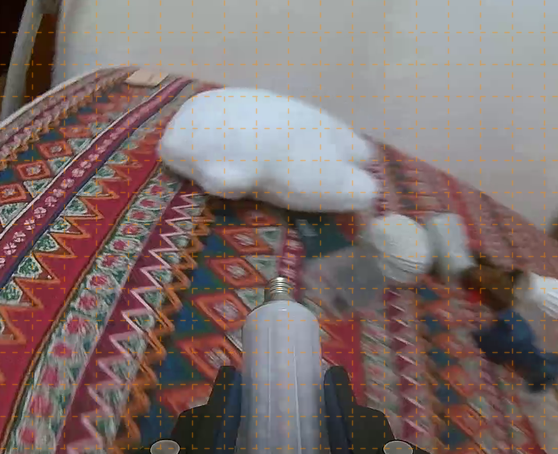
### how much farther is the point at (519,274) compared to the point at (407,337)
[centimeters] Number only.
8.1

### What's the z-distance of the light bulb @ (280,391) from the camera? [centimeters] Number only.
9.7

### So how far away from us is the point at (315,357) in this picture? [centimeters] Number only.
11.1

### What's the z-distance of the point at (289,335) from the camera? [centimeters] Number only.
11.4

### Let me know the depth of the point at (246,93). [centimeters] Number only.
26.1

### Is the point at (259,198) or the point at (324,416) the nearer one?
point at (324,416)

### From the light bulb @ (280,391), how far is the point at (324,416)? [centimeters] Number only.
1.8

